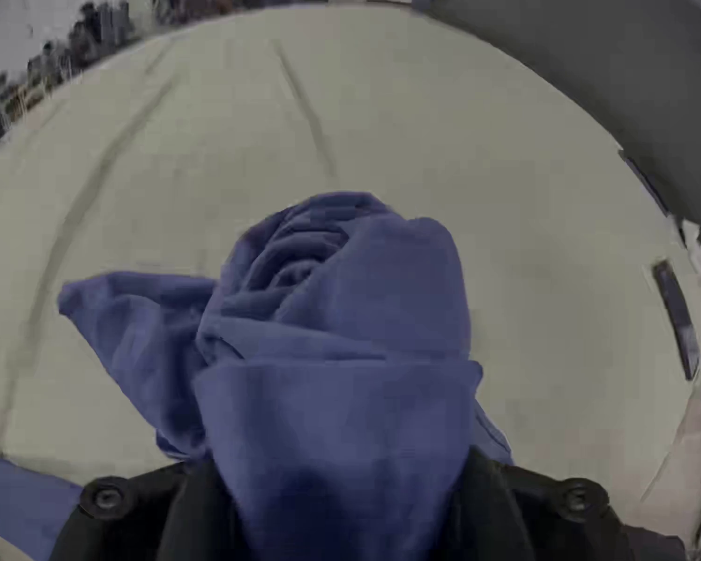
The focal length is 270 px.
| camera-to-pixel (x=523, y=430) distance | 11 cm |
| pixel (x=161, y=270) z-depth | 13 cm |
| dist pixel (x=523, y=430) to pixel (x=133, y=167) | 34 cm |
